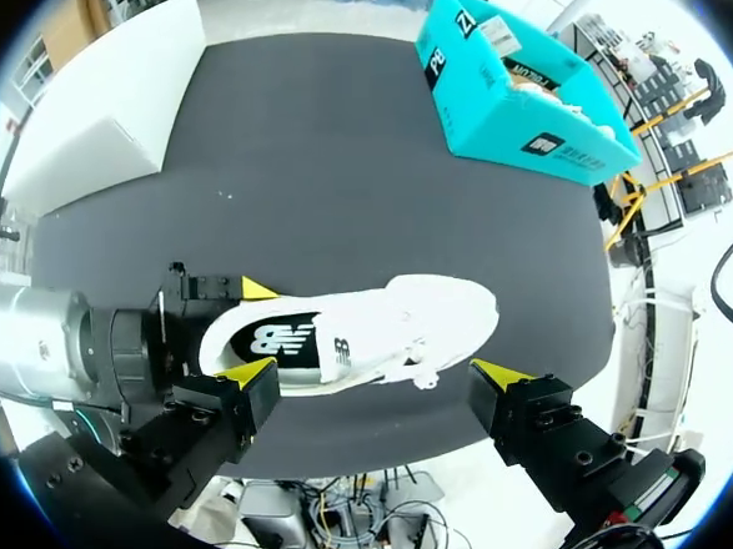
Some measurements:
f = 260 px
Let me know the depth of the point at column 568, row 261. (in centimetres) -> 35.8 cm
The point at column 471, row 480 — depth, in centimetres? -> 101.2 cm
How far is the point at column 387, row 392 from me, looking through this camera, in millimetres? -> 279 mm
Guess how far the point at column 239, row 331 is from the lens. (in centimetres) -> 21.6 cm
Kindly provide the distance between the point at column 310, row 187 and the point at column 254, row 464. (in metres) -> 0.343 m
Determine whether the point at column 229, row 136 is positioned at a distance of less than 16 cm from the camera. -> no
